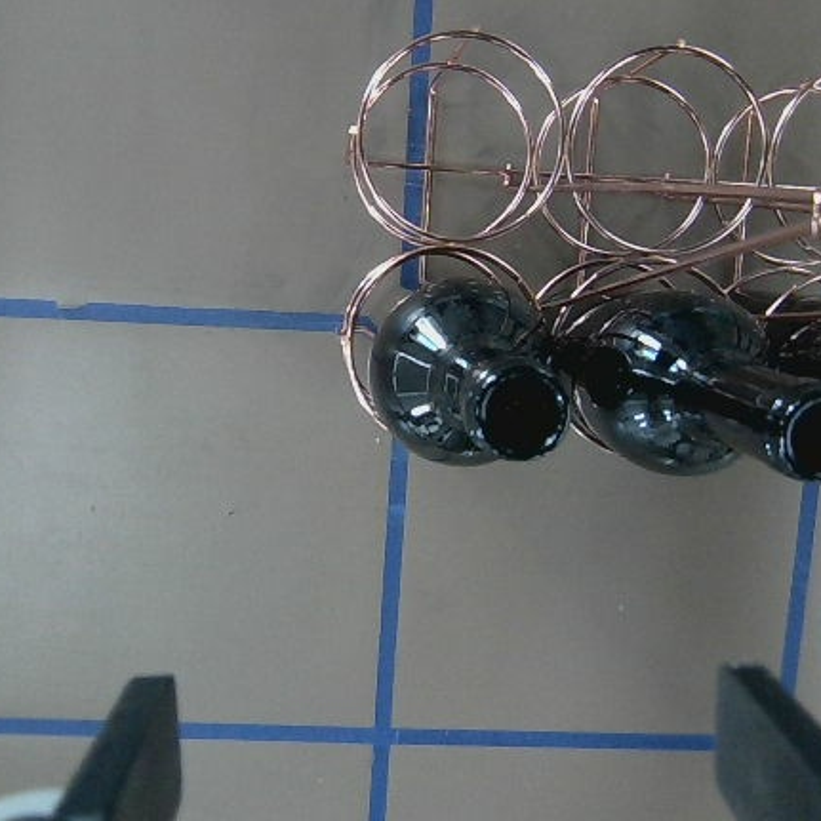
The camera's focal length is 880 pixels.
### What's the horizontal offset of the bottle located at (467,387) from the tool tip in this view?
1.3 centimetres right

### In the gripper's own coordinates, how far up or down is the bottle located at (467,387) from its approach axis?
4.4 centimetres up

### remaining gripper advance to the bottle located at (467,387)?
around 9.0 centimetres

